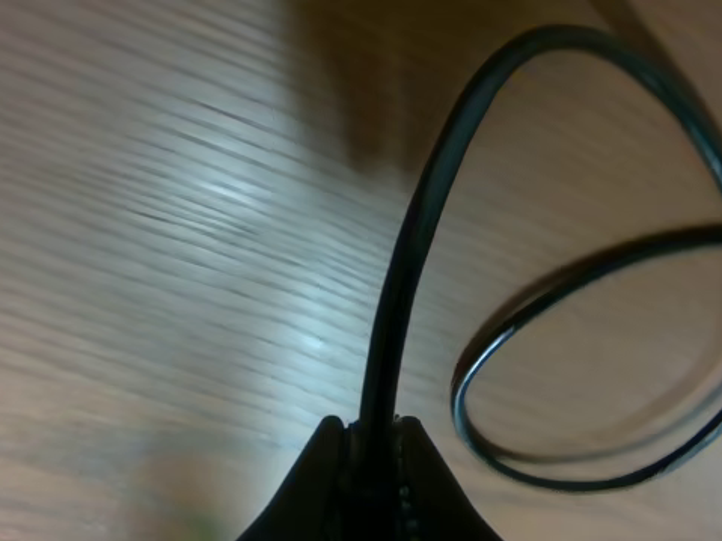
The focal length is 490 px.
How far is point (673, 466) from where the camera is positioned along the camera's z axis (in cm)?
18.0

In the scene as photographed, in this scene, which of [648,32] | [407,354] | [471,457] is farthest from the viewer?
[471,457]

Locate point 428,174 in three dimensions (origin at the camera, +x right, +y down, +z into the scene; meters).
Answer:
(0.016, -0.023, 0.116)

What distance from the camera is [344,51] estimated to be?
10.5 cm

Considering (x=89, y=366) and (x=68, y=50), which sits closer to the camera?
(x=68, y=50)

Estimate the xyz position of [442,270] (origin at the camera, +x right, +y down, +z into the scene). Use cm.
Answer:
(2.2, 0.0, 13.5)

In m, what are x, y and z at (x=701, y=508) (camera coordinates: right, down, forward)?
(0.141, 0.098, 0.197)

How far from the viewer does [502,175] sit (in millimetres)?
120

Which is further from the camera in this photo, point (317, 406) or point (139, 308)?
point (317, 406)

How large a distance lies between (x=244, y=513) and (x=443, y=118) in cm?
16.8

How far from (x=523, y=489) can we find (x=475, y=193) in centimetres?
12.8

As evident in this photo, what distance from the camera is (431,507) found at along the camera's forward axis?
61mm

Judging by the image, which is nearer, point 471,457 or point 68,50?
point 68,50

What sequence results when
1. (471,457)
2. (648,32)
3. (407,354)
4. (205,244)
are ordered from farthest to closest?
(471,457), (407,354), (205,244), (648,32)

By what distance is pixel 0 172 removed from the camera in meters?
0.119

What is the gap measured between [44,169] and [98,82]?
0.027 metres

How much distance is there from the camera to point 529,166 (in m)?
0.119

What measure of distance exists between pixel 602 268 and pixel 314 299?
0.081m

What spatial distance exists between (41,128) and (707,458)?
0.239m

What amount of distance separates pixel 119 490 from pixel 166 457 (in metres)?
0.029

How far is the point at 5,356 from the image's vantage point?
0.493ft

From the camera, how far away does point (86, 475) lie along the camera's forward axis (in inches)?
7.12

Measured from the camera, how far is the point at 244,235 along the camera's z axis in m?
0.129
